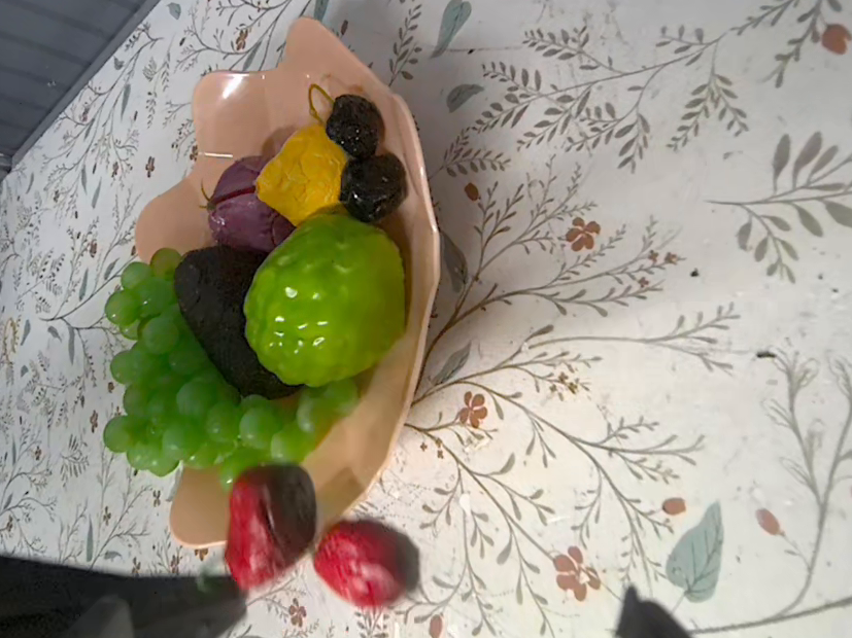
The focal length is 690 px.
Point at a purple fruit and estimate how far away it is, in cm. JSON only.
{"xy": [245, 223], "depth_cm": 36.7}
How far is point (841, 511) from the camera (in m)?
0.212
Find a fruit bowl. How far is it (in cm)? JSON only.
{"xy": [252, 108], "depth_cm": 39.9}
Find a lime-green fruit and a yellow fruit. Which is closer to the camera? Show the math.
Lime-green fruit: pixel (328, 292), depth ≈ 29.3 cm
Yellow fruit: pixel (301, 176), depth ≈ 33.2 cm
Depths: 29.3 < 33.2
Closer: lime-green fruit
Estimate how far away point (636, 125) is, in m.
0.279
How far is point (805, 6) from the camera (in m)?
0.240
